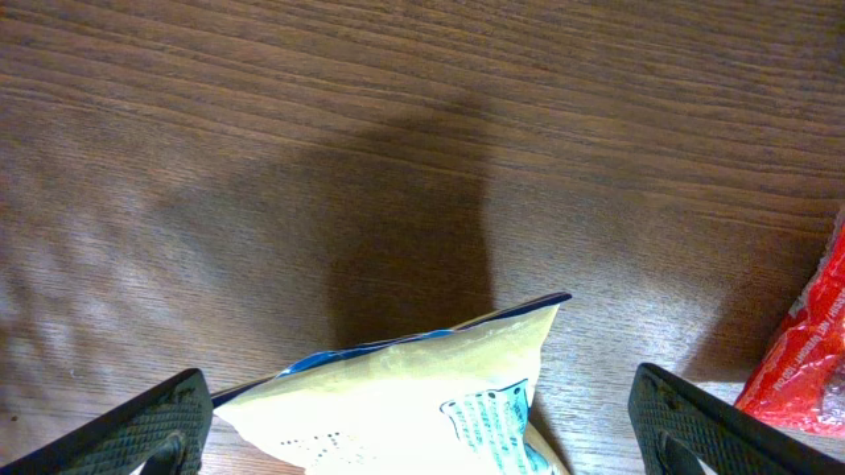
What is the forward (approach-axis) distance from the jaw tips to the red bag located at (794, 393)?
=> 65 millimeters
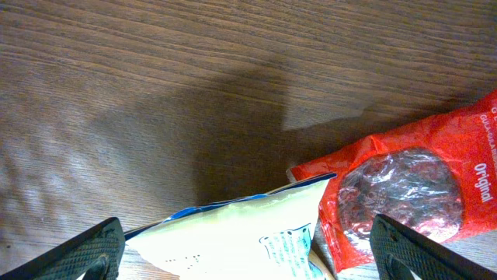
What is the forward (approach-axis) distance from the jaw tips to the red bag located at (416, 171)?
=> 64 millimeters
